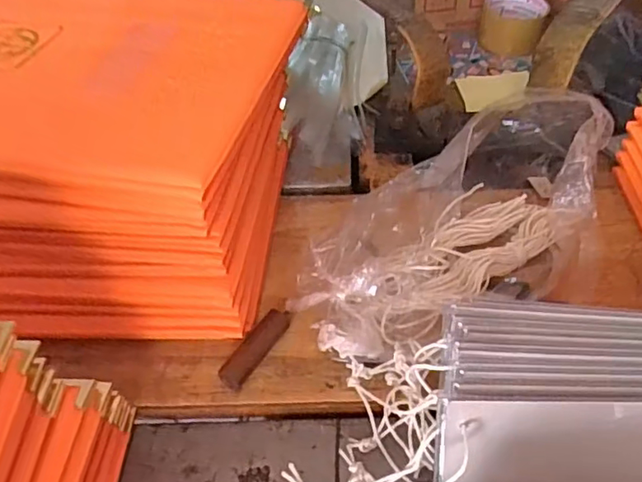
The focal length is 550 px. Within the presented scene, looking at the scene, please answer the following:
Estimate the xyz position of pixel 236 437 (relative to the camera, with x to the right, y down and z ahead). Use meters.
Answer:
(-0.060, 0.142, 0.405)

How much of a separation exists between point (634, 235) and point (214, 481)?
1.349 ft

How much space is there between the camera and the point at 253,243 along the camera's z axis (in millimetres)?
450

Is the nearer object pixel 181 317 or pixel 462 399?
pixel 462 399

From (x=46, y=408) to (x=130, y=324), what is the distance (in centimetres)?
12.1

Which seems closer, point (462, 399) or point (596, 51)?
point (462, 399)

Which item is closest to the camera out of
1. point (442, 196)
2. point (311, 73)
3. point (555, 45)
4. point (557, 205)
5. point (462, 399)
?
point (462, 399)

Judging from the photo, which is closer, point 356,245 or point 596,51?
point 356,245

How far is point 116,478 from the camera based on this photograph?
380 millimetres

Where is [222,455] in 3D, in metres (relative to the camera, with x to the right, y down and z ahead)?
(-0.069, 0.151, 0.397)

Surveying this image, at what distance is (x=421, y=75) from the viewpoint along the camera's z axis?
0.57 m

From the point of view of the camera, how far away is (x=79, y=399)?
0.33 m

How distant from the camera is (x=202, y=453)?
39.9 centimetres

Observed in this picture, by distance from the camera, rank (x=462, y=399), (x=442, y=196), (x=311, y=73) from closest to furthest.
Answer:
(x=462, y=399)
(x=442, y=196)
(x=311, y=73)

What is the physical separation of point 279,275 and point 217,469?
16.9 cm

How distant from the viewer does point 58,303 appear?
39.3 centimetres

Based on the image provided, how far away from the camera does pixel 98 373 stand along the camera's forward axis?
43.1 centimetres

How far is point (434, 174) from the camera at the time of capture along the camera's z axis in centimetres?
39.8

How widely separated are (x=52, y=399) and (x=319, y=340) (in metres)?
0.19

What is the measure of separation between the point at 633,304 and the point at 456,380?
216mm

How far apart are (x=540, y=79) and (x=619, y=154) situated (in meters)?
0.12

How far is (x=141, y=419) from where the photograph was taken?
0.42m

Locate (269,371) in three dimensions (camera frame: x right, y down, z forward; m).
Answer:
(-0.039, 0.099, 0.422)
